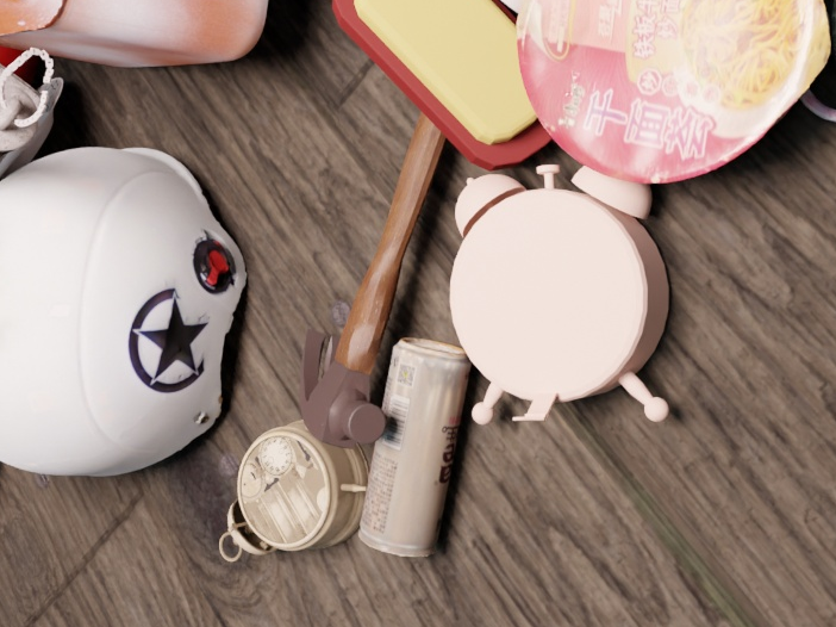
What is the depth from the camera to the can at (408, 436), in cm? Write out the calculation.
Edges: (434, 341), (394, 555)
True size across the view ≈ 14.5 cm
Size in the image = √((434 − 394)² + (555 − 341)²) = 218 px
Focal length ≈ 1090 px
Depth = focal length × true size ÷ size in the image = 1090 × 14.5 ÷ 218 = 72.5 cm
